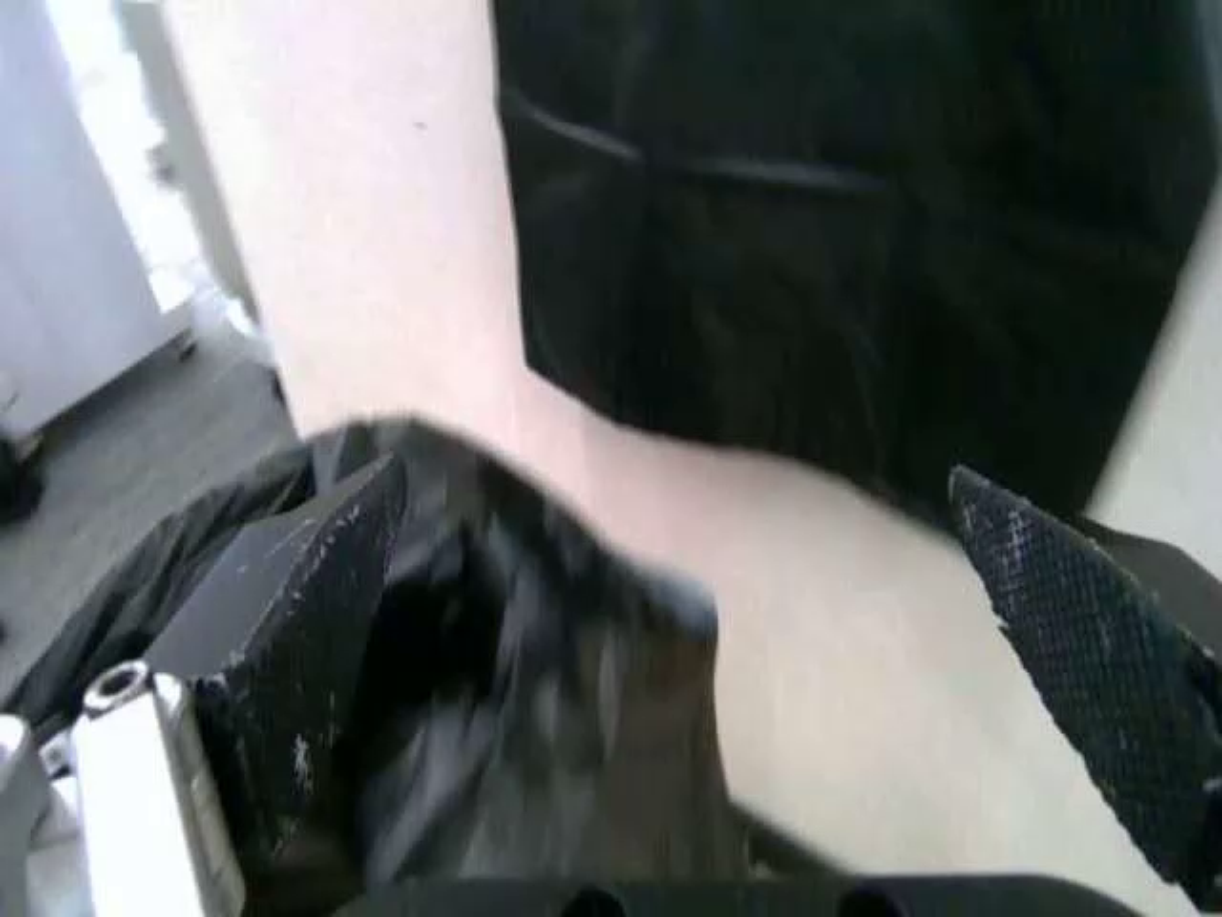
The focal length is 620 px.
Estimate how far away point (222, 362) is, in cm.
125.0
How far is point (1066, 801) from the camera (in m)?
0.419
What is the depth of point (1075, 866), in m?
0.439
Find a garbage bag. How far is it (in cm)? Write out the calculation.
Location: (871, 243)
Endpoints: (520, 260), (1182, 260)
Size in pixels = 1182 − 520 = 662 px
True size ≈ 29.8 cm
Depth = focal length × true size / size in pixels = 620 × 29.8 / 662 = 27.9 cm
